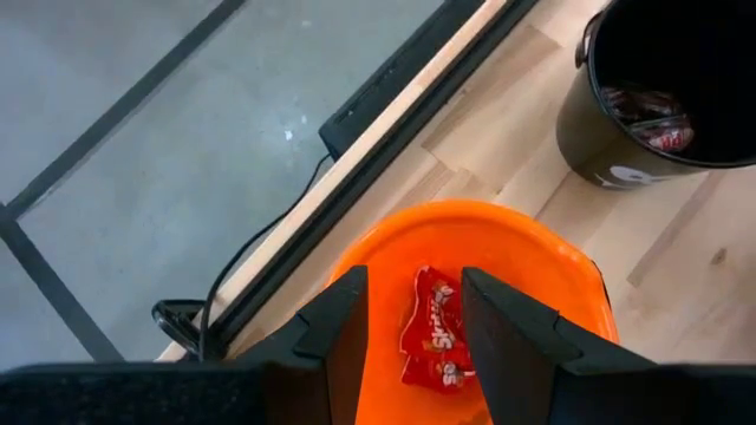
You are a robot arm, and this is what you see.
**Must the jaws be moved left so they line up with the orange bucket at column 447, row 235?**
No.

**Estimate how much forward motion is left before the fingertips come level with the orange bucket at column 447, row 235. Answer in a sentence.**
To be level with the orange bucket at column 447, row 235, the gripper must still advance 14 centimeters.

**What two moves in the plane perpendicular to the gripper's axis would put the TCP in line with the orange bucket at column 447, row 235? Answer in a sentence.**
The sideways and vertical offset from the gripper's axis to the orange bucket at column 447, row 235 is 3 centimeters to the right and 4 centimeters down.

